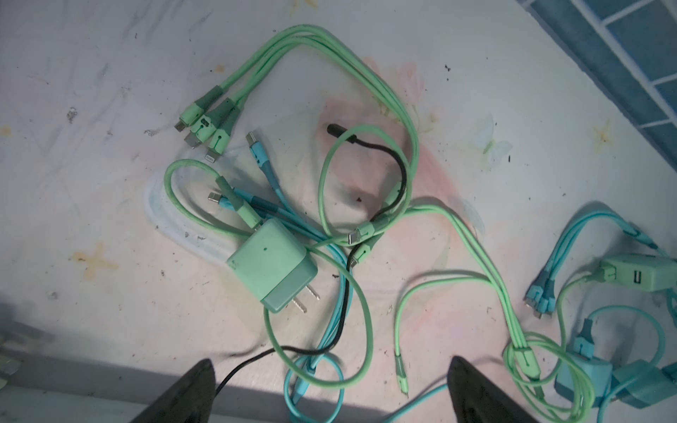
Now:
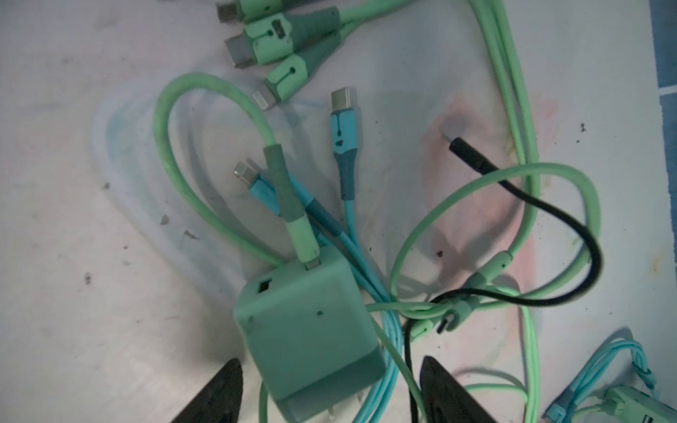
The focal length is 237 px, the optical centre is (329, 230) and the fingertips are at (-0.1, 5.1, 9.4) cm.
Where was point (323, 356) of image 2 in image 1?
[273, 270]
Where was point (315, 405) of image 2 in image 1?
[282, 298]
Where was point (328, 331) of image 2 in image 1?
[273, 257]
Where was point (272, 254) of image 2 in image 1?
[244, 233]
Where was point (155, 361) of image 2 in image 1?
[206, 307]
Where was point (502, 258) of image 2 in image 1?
[397, 186]
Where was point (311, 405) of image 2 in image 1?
[280, 299]
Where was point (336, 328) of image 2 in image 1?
[276, 254]
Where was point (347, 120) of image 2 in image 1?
[257, 147]
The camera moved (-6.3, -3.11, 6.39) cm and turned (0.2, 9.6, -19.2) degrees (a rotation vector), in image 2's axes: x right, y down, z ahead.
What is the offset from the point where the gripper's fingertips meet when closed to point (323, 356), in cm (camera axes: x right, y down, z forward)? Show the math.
Match in image 1: (273, 270)
Lens distortion: small
With the camera's turn undone = (273, 270) rotated by (-0.2, -9.6, 19.2) degrees = (219, 245)
Parallax in y = 245 - 356 = -111 px
Pixels from centre = 245 - 230 = 15 px
Depth = (focal length * move down - pixels from centre * move ahead) / parallax = (237 * (-3.11) - 15 * 6.39) / (-111) = (-737.07 - 95.85) / (-111) = -832.92 / (-111) = 7.5 cm
Right of the camera ~ -0.2 cm
Down from the camera ~ 3.7 cm
From the fingertips = (right, down, depth) - fingertips = (-0.2, 3.7, 7.5) - (-0.1, 5.1, 9.4) = (-0.1, -1.4, -1.9) cm
Would the fingertips close on that exact spot? no
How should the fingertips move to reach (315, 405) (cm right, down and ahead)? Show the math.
Match in image 1: (282, 298)
Lens distortion: small
With the camera's turn undone = (282, 298) rotated by (-0.2, -9.6, 19.2) degrees = (218, 276)
Parallax in y = 276 - 405 = -129 px
Pixels from centre = 276 - 230 = 46 px
Depth = (focal length * move down - pixels from centre * move ahead) / parallax = (237 * (-3.11) - 46 * 6.39) / (-129) = (-737.07 - 293.94) / (-129) = -1031.01 / (-129) = 8.0 cm
Right of the camera ~ -0.5 cm
Down from the camera ~ 5.5 cm
From the fingertips = (right, down, depth) - fingertips = (-0.5, 5.5, 8.0) - (-0.1, 5.1, 9.4) = (-0.4, 0.4, -1.4) cm
Would the fingertips close on that exact spot? yes
